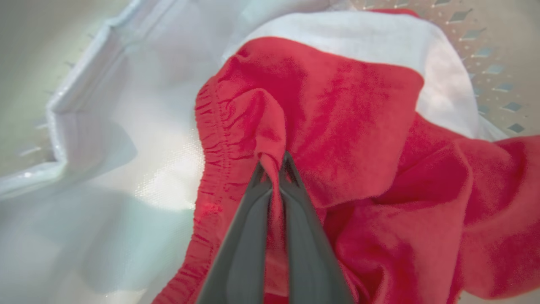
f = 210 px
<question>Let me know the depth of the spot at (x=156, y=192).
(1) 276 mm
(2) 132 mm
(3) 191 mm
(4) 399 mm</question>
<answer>2</answer>
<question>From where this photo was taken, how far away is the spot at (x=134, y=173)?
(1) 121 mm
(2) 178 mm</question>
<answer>1</answer>
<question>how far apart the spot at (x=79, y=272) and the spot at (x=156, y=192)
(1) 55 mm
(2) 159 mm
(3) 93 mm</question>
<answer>1</answer>
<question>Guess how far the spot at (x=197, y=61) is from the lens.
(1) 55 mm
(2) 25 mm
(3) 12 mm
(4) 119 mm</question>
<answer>4</answer>
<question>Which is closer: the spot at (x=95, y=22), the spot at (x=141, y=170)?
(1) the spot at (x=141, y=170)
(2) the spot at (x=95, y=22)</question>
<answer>1</answer>
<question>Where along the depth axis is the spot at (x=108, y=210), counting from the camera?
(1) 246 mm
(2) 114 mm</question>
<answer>2</answer>
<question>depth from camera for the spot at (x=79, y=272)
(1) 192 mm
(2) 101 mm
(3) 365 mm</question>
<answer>2</answer>
